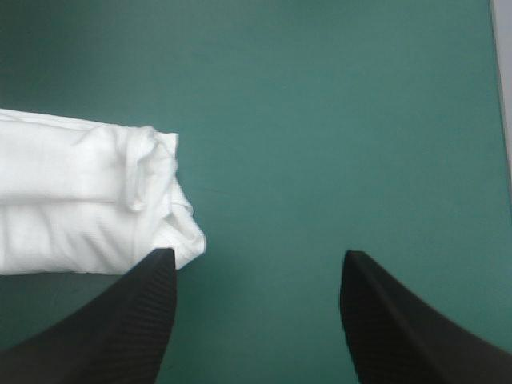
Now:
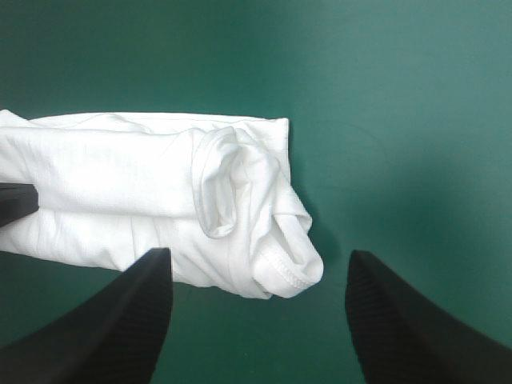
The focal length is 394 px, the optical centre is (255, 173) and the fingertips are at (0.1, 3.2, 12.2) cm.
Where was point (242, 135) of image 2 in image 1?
[153, 136]
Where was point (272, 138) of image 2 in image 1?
[168, 145]
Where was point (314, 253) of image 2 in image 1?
[200, 232]
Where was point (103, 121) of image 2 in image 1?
out of view
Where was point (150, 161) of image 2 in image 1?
[63, 147]
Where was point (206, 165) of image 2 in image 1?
[140, 148]
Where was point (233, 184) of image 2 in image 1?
[145, 173]
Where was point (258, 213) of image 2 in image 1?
[161, 199]
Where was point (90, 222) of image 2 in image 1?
out of view
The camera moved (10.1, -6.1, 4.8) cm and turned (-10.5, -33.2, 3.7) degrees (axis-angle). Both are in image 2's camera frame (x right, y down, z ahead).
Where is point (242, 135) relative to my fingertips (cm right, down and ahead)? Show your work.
In image 1: (153, 136)
Lens distortion: small
Without the rotation = (153, 136) rotated by (10.5, 33.2, -3.7) degrees = (384, 57)
Parallax in x = 384 − 242 = 142 px
Pixels from centre = 384 − 255 = 129 px
Depth = (focal length × move right − pixels from centre × move ahead) / parallax = (394 × 10.1 − 129 × 4.8) / 142 = (3979.4 − 619.2) / 142 = 3360.2 / 142 = 23.7 cm
Right of the camera = (x − centre x) × depth / focal length = (242 − 255) × 23.7 / 394 = -0.8 cm
Down from the camera = (y − centre y) × depth / focal length = (135 − 173) × 23.7 / 394 = -2.3 cm
Offset = (right, down, depth) − fingertips = (-0.8, -2.3, 23.7) − (0.1, 3.2, 12.2) = (-0.9, -5.5, 11.5) cm
Is that point where the fingertips would close? no
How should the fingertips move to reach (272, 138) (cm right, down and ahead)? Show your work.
In image 1: (168, 145)
Lens distortion: small
Without the rotation = (168, 145) rotated by (10.5, 33.2, -3.7) degrees = (401, 64)
Parallax in x = 401 − 272 = 129 px
Pixels from centre = 401 − 255 = 146 px
Depth = (focal length × move right − pixels from centre × move ahead) / parallax = (394 × 10.1 − 146 × 4.8) / 129 = (3979.4 − 700.8) / 129 = 3278.6 / 129 = 25.4 cm
Right of the camera = (x − centre x) × depth / focal length = (272 − 255) × 25.4 / 394 = 1.1 cm
Down from the camera = (y − centre y) × depth / focal length = (138 − 173) × 25.4 / 394 = -2.3 cm
Offset = (right, down, depth) − fingertips = (1.1, -2.3, 25.4) − (0.1, 3.2, 12.2) = (1.0, -5.5, 13.2) cm
Is that point where the fingertips would close? no
